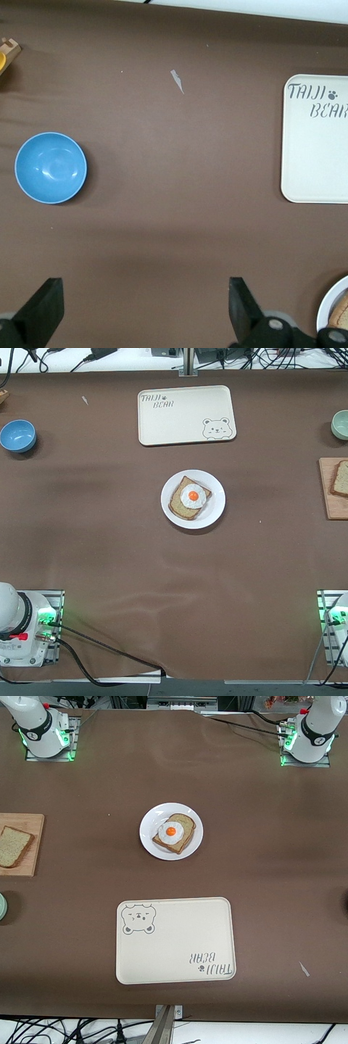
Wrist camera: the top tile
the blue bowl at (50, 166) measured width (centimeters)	13.5
